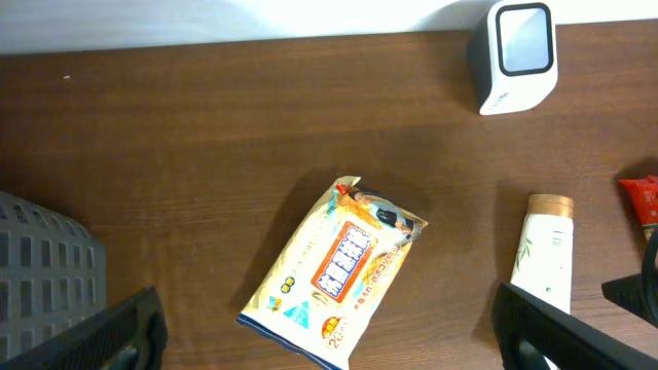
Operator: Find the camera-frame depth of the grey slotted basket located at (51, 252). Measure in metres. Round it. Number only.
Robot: 0.30
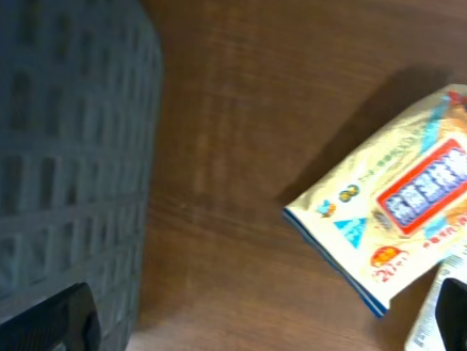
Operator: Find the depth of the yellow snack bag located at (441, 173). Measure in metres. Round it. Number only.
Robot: 0.29
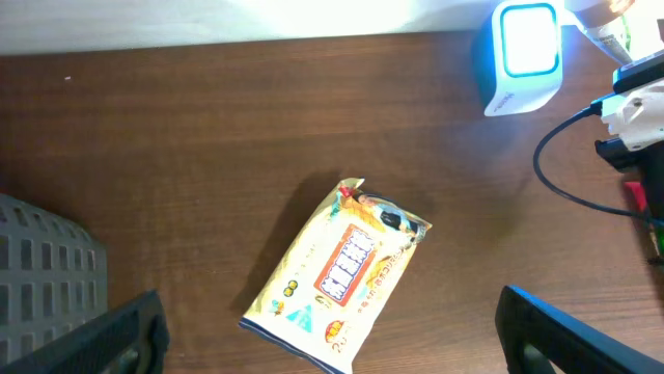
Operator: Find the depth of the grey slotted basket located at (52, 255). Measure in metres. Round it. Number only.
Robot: 0.30
